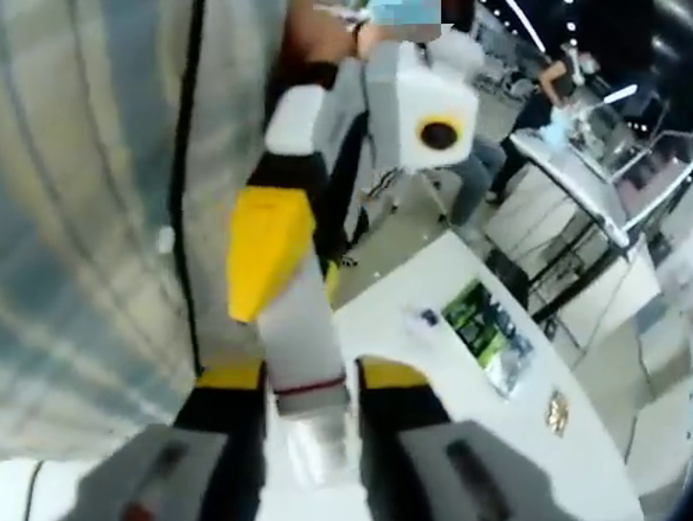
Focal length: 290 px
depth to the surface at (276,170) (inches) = 4
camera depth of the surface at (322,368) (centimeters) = 11
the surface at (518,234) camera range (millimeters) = 1593
